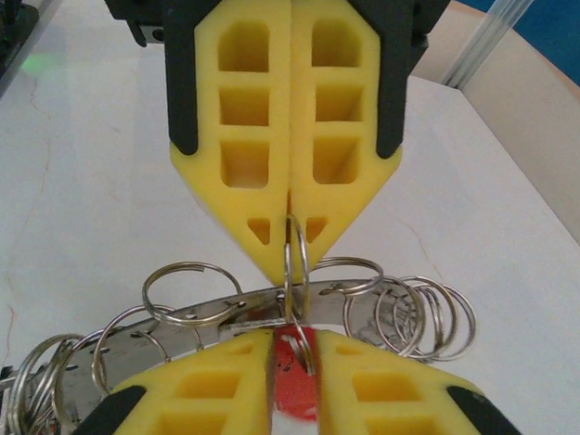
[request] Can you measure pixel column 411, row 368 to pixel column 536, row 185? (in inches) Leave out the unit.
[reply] 26.6
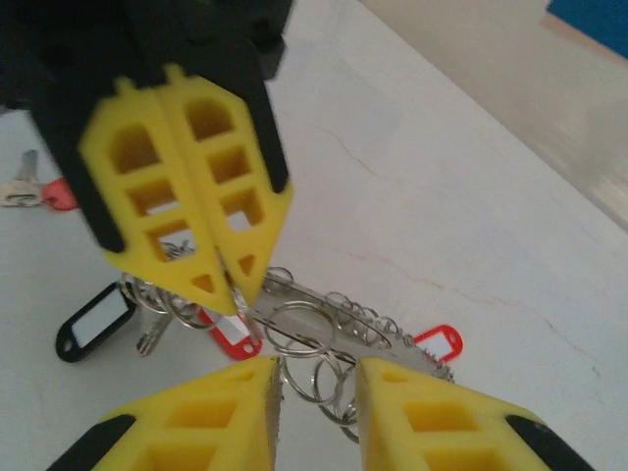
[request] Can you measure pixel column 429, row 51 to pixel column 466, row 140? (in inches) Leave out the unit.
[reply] 10.7
